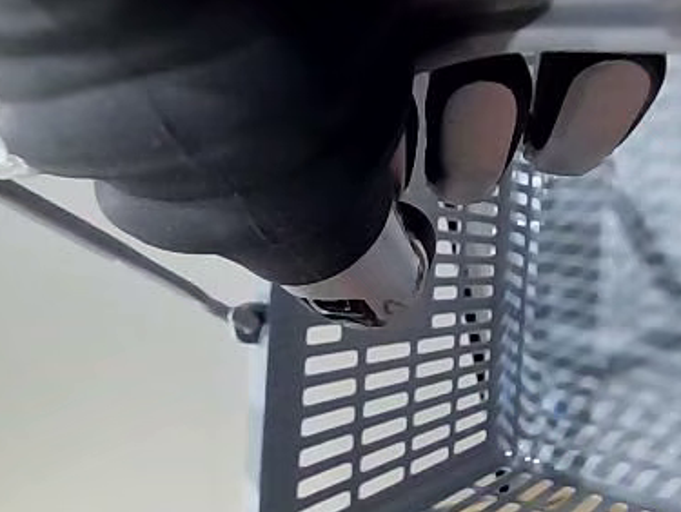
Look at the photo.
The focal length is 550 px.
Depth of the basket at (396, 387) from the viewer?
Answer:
About 32.1 centimeters
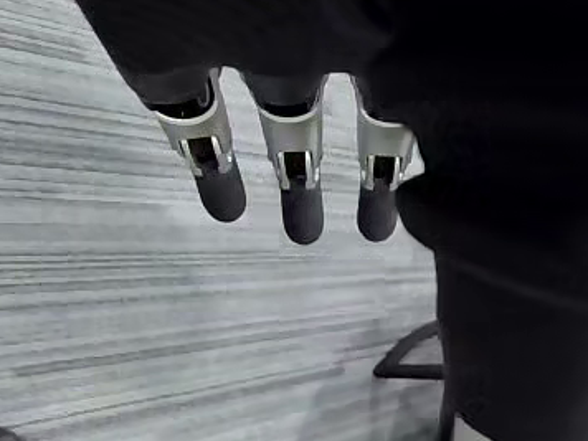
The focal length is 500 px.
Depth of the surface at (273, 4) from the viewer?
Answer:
About 6.9 centimeters
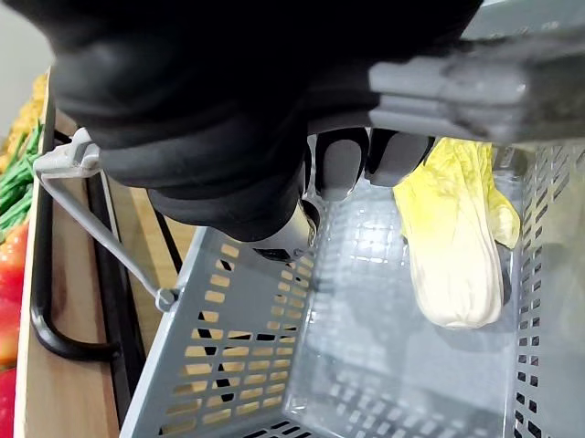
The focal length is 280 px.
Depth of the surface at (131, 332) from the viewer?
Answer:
About 35.4 centimeters
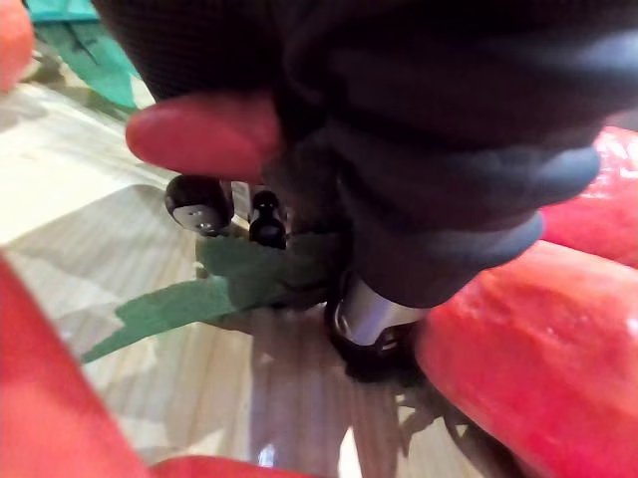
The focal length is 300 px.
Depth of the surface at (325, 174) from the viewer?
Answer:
About 7.2 centimeters
